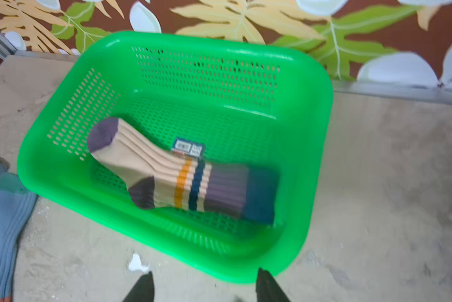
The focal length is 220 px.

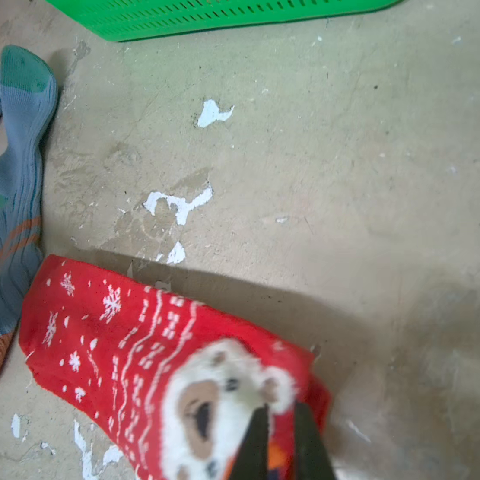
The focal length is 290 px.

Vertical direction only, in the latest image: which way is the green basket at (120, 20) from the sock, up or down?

up

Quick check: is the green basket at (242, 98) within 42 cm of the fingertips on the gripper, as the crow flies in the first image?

yes

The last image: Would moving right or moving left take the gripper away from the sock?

right

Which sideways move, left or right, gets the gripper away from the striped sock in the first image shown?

right

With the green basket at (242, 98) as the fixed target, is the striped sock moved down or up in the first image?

up

